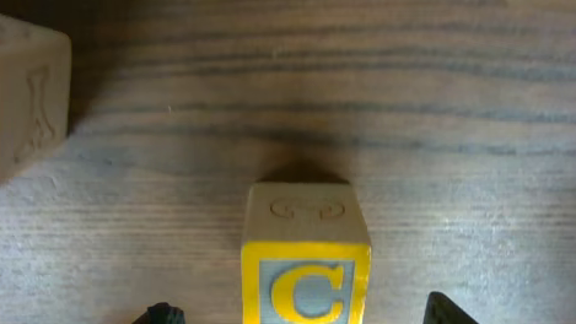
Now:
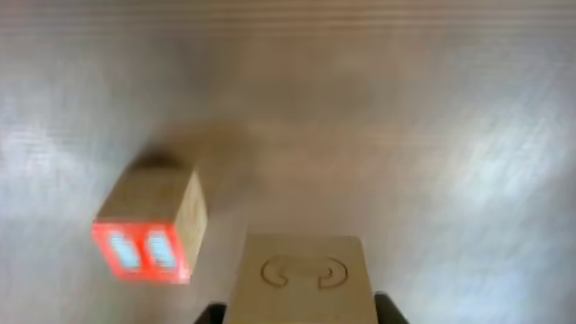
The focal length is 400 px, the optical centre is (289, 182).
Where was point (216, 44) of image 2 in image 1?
[172, 245]
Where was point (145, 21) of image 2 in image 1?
[102, 226]
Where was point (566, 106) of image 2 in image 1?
[511, 293]
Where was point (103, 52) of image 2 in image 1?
[59, 251]
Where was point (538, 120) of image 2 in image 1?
[487, 305]
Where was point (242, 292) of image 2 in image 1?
on the gripper
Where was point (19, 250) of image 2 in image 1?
out of view
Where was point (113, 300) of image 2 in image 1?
out of view
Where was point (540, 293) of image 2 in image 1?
out of view
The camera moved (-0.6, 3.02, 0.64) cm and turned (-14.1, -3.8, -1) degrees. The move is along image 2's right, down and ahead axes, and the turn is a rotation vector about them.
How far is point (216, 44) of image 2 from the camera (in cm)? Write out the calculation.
In image 1: (172, 245)
Lens distortion: small
With the camera's turn undone = (172, 245) rotated by (14.1, 3.8, 1) degrees = (201, 144)
Parallax in y = 144 - 44 = 100 px
Pixels from centre = 144 - 182 = -38 px
Depth = (focal length * move down - pixels from centre * move ahead) / parallax = (400 * 3.02 - (-38) * 0.64) / 100 = (1208 - (-24.32)) / 100 = 1232.32 / 100 = 12.3 cm
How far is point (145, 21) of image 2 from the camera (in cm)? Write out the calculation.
In image 1: (102, 226)
Lens distortion: small
With the camera's turn undone = (102, 226) rotated by (14.1, 3.8, 1) degrees = (133, 124)
Parallax in y = 124 - 21 = 103 px
Pixels from centre = 124 - 182 = -58 px
Depth = (focal length * move down - pixels from centre * move ahead) / parallax = (400 * 3.02 - (-58) * 0.64) / 103 = (1208 - (-37.12)) / 103 = 1245.12 / 103 = 12.1 cm
